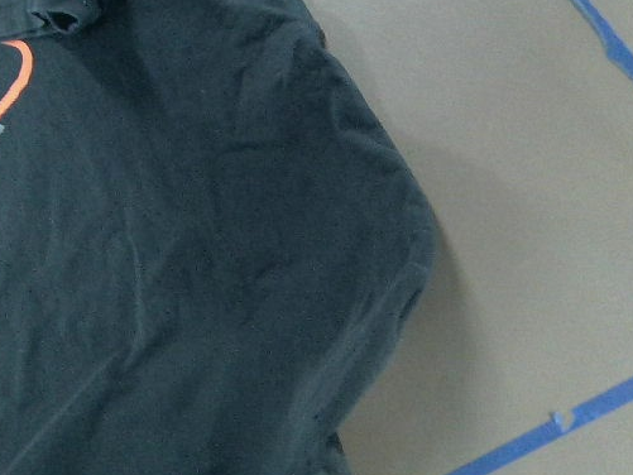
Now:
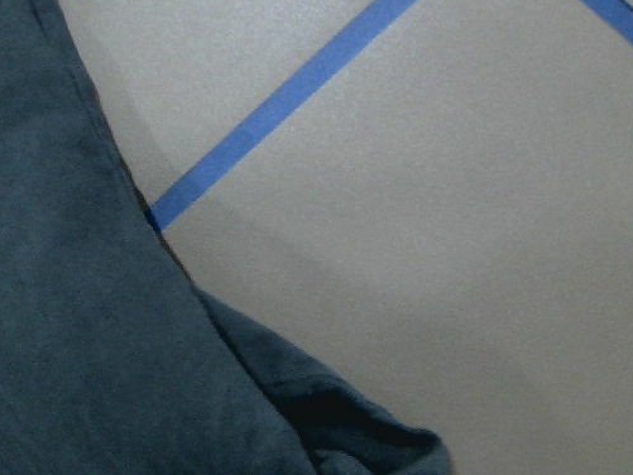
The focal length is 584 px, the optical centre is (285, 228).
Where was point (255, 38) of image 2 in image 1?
out of view
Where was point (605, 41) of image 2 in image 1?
out of view
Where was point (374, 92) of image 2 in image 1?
out of view
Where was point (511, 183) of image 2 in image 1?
out of view
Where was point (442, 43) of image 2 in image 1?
out of view
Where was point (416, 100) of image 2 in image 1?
out of view
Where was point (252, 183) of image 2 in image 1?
out of view
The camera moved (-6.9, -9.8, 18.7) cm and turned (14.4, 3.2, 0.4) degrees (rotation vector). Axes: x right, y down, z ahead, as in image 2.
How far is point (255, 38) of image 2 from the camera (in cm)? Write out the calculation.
In image 1: out of view, so can't triangulate
Estimated depth ≈ 20.2 cm
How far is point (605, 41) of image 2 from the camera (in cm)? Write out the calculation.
In image 1: out of view, so can't triangulate
Estimated depth ≈ 16.9 cm
